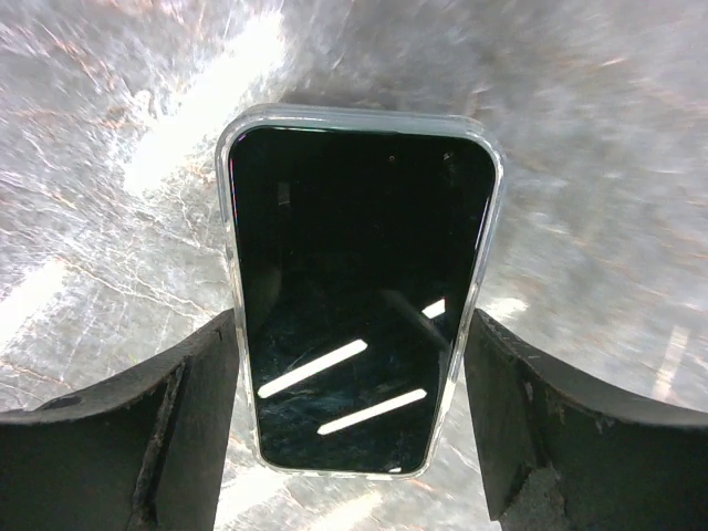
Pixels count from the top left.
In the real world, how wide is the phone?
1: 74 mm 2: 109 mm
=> 1: 74 mm
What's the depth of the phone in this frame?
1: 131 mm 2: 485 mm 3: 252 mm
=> 1: 131 mm
